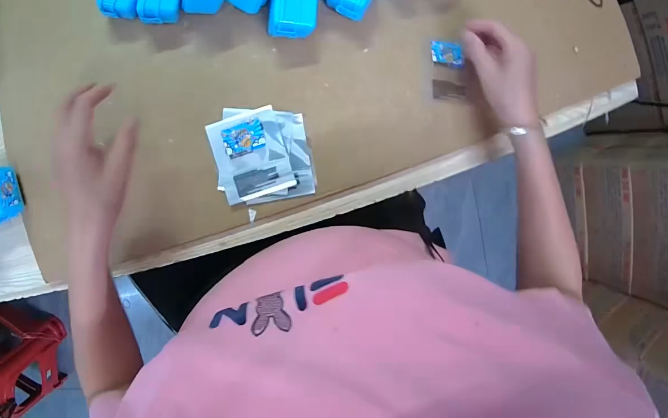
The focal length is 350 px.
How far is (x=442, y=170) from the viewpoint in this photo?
0.396 meters

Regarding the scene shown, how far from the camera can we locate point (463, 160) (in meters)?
0.399

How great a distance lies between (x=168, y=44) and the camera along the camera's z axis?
31.9 centimetres

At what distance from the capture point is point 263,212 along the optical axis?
1.188ft

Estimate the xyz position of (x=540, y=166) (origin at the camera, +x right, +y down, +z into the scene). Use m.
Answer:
(0.213, -0.036, 0.311)

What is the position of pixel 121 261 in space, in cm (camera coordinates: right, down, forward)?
(-24.4, 6.9, 34.8)

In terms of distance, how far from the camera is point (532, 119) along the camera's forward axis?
1.001 ft

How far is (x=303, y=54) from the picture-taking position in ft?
1.133

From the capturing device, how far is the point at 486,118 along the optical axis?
0.391m

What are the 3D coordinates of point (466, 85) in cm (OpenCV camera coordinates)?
(16.2, -14.3, 37.9)

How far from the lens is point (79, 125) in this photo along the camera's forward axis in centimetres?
22.4

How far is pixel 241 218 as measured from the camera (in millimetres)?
358
